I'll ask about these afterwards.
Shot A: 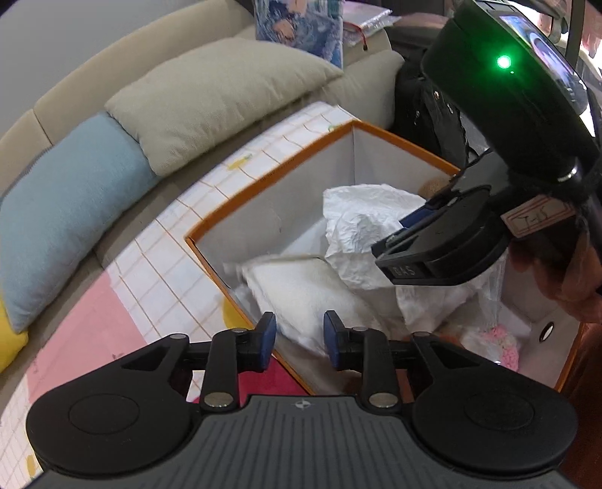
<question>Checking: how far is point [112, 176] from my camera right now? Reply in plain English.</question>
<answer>Depth: 38.2 centimetres.</answer>
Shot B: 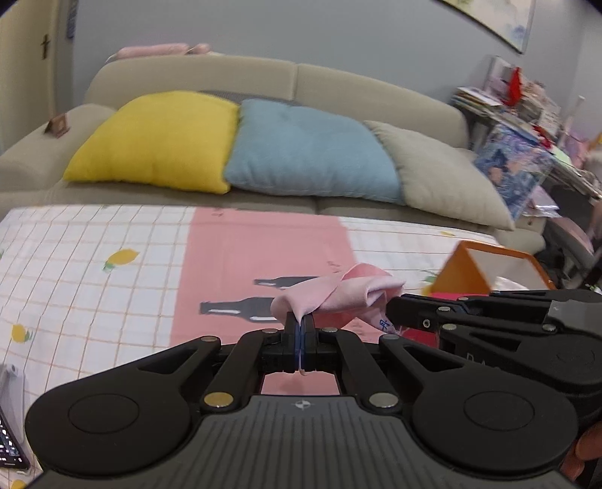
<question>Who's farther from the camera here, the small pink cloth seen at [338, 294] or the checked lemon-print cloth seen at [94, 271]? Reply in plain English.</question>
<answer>That would be the checked lemon-print cloth.</answer>
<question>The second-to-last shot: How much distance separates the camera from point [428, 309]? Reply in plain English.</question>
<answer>17.5 centimetres from the camera.</answer>
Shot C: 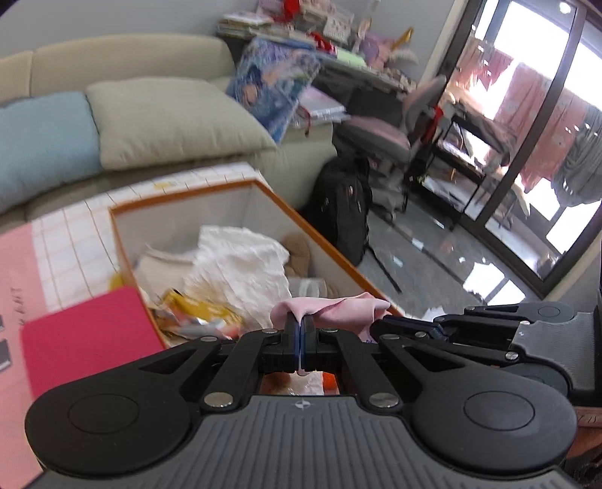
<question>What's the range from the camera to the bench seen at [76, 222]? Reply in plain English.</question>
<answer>Around 35.4 centimetres.</answer>
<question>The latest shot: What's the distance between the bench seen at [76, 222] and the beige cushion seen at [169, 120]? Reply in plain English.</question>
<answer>29.4 centimetres or so.</answer>
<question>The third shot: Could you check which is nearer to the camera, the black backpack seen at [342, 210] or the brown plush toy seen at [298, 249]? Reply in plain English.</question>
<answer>The brown plush toy sits closer.</answer>
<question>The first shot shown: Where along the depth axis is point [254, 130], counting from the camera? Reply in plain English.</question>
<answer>About 50.5 centimetres.</answer>
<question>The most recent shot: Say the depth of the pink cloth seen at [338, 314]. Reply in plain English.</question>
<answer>15.4 centimetres, roughly.</answer>
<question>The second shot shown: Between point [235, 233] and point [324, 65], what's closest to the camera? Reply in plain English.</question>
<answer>Point [235, 233].</answer>
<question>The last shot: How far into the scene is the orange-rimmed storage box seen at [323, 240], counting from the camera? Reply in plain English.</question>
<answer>The camera is 33.5 centimetres from the orange-rimmed storage box seen at [323, 240].</answer>
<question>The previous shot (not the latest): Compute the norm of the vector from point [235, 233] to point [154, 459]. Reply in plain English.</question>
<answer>About 46.2 centimetres, straight-line.</answer>
